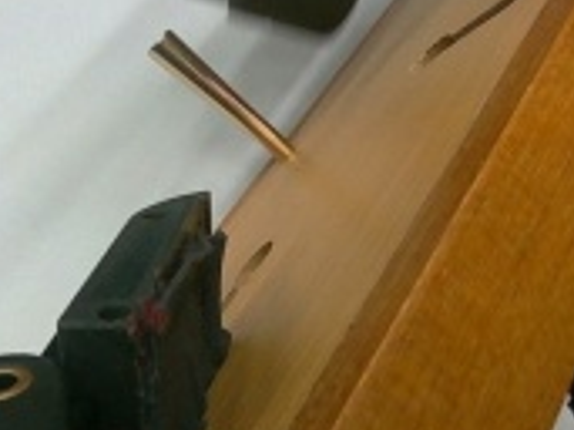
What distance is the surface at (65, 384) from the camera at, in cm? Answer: Its depth is about 7.0 cm.
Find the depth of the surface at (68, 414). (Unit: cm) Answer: Roughly 6.5 cm.
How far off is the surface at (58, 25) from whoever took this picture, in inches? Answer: Somewhere near 12.0 in.
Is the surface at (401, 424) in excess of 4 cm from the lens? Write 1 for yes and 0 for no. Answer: 1
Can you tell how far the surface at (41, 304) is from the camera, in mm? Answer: That's 206 mm.
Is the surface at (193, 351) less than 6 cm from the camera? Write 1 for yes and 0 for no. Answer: 0
